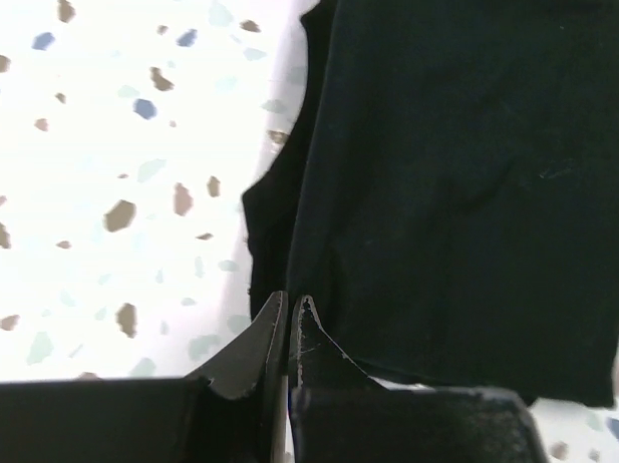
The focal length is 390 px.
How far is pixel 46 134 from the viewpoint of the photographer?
24.3cm

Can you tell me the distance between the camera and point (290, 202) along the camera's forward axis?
0.239 metres

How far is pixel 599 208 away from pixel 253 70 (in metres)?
0.242

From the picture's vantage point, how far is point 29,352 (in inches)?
8.59

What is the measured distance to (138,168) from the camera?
242 mm

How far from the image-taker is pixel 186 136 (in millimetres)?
248

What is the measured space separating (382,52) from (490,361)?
0.193 m

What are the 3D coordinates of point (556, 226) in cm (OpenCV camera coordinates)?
(15.7, -0.3, 24.4)

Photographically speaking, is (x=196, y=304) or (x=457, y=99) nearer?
(x=196, y=304)

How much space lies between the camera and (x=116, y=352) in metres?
0.221

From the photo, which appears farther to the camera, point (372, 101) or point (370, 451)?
point (372, 101)

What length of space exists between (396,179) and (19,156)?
0.231 m

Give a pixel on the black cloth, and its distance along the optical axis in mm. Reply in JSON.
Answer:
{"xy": [457, 194], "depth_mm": 242}

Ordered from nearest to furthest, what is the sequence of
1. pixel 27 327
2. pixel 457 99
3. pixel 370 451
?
pixel 370 451, pixel 27 327, pixel 457 99

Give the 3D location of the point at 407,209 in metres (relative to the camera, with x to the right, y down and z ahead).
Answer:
(0.059, -0.013, 0.234)

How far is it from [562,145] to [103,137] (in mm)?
296

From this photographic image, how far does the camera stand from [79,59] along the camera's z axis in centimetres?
25.4

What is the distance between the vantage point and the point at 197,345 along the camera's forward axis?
22.5 centimetres
